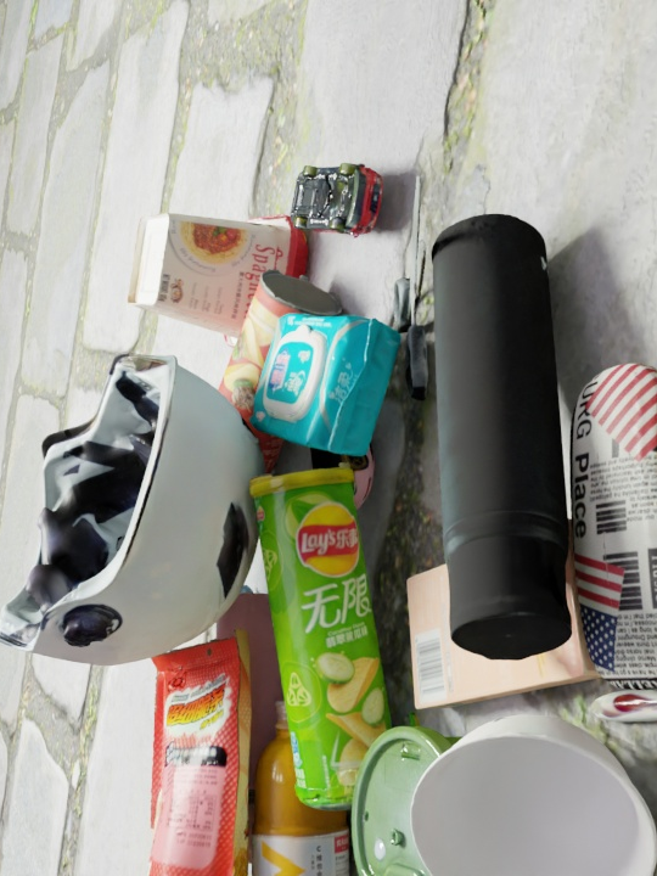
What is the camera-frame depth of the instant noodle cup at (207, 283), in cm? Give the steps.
Edge pixels: (133, 273), (306, 273)
Actual size parallel to the image plane: about 14.8 cm
Apparent size = 306 - 133 = 173 px
Focal length: about 1120 px
Depth = focal length * actual size / apparent size = 1120 * 14.8 / 173 = 95.8 cm
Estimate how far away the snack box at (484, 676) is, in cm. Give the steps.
Edge pixels: (412, 675), (597, 675)
Actual size parallel to the image plane: about 10.7 cm
Apparent size = 597 - 412 = 185 px
Depth = focal length * actual size / apparent size = 1120 * 10.7 / 185 = 64.8 cm
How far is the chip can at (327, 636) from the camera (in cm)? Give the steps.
Edge pixels: (294, 471), (345, 809)
Actual size parallel to the image plane: about 22.6 cm
Apparent size = sqrt((345 - 294)^2 + (809 - 471)^2) = 342 px
Depth = focal length * actual size / apparent size = 1120 * 22.6 / 342 = 74.0 cm
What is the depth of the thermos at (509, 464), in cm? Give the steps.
Edge pixels: (490, 215), (512, 658)
Actual size parallel to the image plane: about 24.3 cm
Apparent size = sqrt((512 - 490)^2 + (658 - 215)^2) = 444 px
Depth = focal length * actual size / apparent size = 1120 * 24.3 / 444 = 61.3 cm
